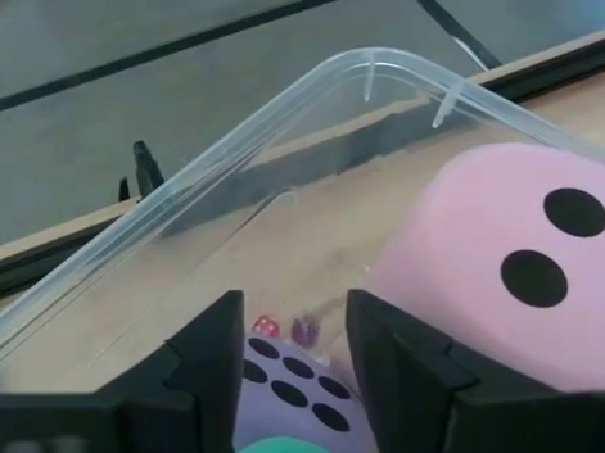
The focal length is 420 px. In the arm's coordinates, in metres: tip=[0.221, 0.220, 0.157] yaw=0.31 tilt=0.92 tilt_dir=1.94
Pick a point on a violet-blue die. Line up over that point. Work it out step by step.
Violet-blue die: at (290, 384)
Spot straight below the gripper: (300, 384)
Offset right in the image ≈ -0.004 m
Offset up in the image ≈ 0.000 m
Image right, in the arm's axes = (cos(yaw), sin(yaw)) = (cos(0.31), sin(0.31)) = (0.952, 0.305)
Image up, in the arm's axes = (-sin(yaw), cos(yaw)) = (-0.305, 0.952)
Move = offset right · image right + offset up · image up = -0.004 · (0.952, 0.305) + 0.000 · (-0.305, 0.952) = (-0.004, -0.001) m
New position = tip + move = (0.221, 0.220) + (-0.004, -0.001) = (0.217, 0.219) m
Length of the move = √((-0.004)² + (-0.001)²) = 0.004 m
Lined up before moving (within 0.02 m)? 0.004 < 0.02, so yes
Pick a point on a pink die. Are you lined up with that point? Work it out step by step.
Pink die: at (528, 277)
Spot straight below the gripper: (300, 384)
Offset right in the image ≈ 0.062 m
Offset up in the image ≈ 0.007 m
Image right, in the arm's axes = (cos(yaw), sin(yaw)) = (cos(0.31), sin(0.31)) = (0.952, 0.305)
Image up, in the arm's axes = (-sin(yaw), cos(yaw)) = (-0.305, 0.952)
Move = offset right · image right + offset up · image up = 0.062 · (0.952, 0.305) + 0.007 · (-0.305, 0.952) = (0.057, 0.026) m
New position = tip + move = (0.221, 0.220) + (0.057, 0.026) = (0.278, 0.246) m
Length of the move = √(0.057² + 0.026²) = 0.063 m
Lined up (within 0.02 m)? 0.063 ≥ 0.02, so no
